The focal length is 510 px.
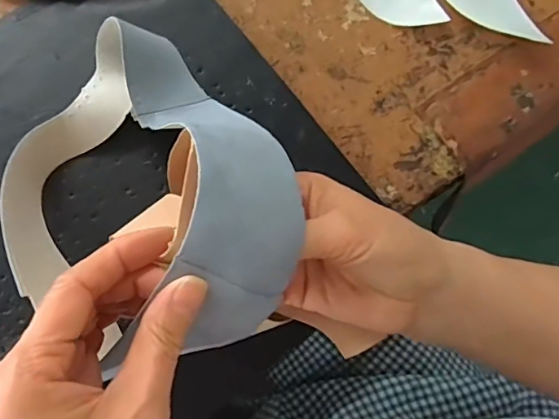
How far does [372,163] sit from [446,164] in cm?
5.5

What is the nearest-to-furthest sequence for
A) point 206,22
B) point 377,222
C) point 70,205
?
point 377,222 < point 70,205 < point 206,22

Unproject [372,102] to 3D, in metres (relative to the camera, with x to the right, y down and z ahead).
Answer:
(0.071, -0.086, 0.407)

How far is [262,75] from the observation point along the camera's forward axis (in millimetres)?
371

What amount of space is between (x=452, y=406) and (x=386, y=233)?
0.211 metres

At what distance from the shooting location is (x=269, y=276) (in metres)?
0.240

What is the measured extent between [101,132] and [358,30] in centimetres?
22.3

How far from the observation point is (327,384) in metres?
0.439

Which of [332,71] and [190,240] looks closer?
[190,240]

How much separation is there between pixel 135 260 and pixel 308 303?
0.409 feet

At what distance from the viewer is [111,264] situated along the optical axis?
8.23 inches

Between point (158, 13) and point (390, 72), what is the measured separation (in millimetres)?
189

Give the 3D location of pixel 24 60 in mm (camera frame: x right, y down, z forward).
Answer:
(-187, -109, 340)

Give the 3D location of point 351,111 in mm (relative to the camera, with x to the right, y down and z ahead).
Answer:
(54, -78, 403)

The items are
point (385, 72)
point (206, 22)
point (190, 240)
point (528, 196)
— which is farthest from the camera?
point (528, 196)

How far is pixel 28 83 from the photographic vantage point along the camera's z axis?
1.110 feet

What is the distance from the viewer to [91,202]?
1.105 feet

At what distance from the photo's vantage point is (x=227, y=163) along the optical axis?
0.247 meters

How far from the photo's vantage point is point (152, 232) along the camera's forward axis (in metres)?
0.220

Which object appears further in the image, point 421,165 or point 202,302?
point 421,165

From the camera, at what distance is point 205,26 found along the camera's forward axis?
1.211 ft

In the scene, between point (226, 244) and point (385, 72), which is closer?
point (226, 244)
